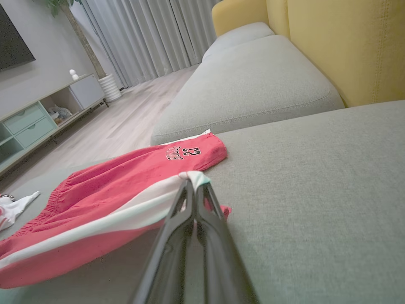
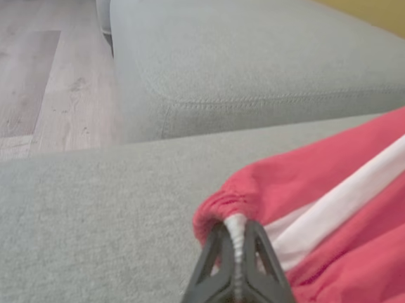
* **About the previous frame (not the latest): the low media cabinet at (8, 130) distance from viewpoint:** 176.4 cm
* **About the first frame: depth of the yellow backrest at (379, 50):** 42.3 cm
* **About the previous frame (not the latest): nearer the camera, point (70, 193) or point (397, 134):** Point (397, 134)
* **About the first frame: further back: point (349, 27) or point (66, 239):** Point (349, 27)
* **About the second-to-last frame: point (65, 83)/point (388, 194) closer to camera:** Point (388, 194)
